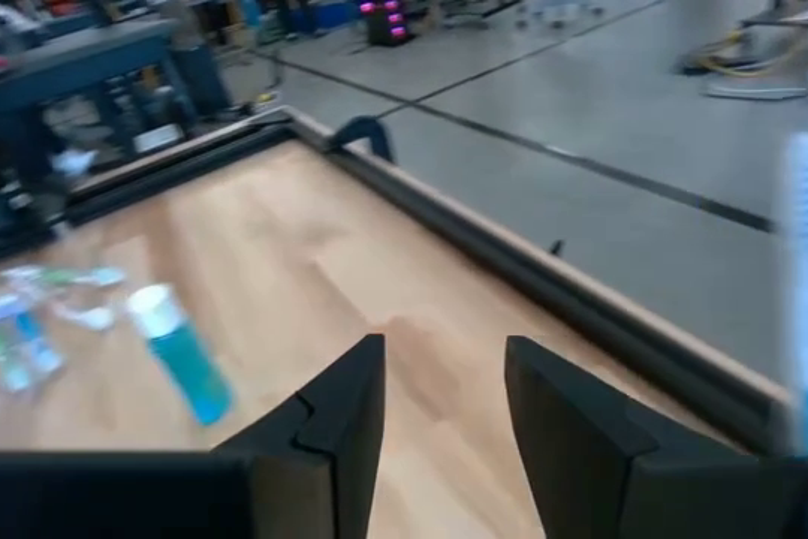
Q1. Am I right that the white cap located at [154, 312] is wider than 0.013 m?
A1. Yes.

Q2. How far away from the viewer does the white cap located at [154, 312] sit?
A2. 25.7 cm.

